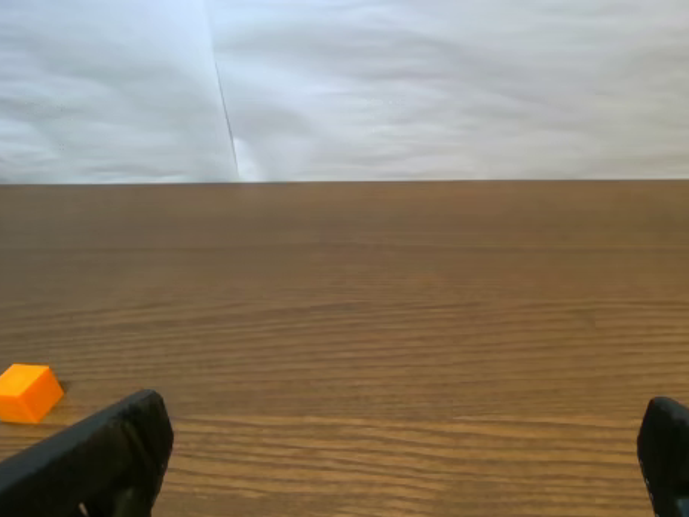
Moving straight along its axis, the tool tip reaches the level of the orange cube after 15.6 cm.
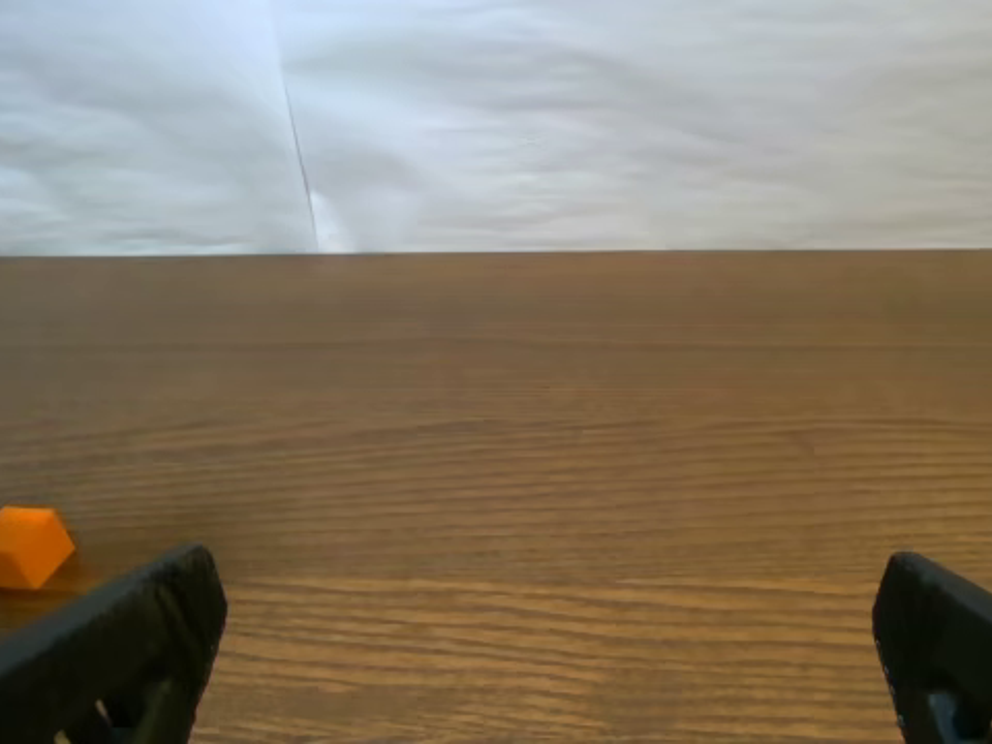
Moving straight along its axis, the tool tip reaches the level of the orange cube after 15.6 cm.
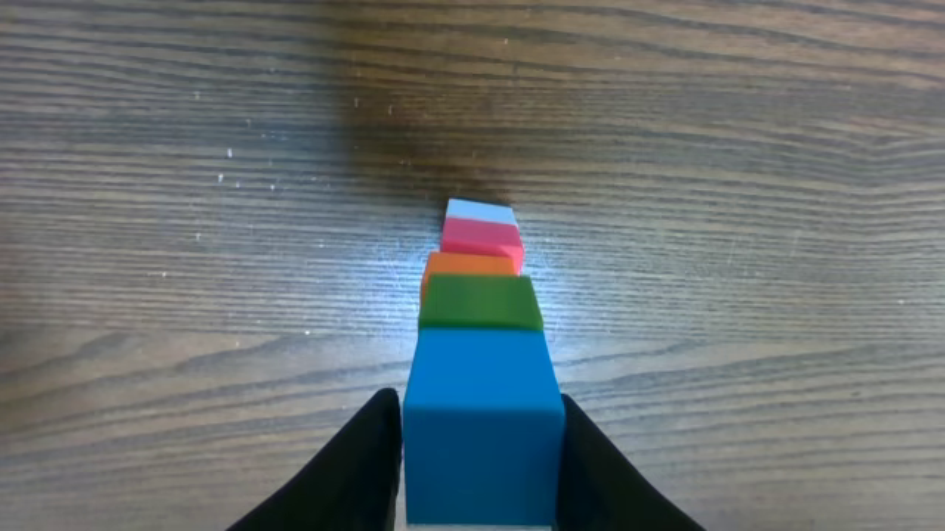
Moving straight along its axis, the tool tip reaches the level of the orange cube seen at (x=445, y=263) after 4.5 cm.
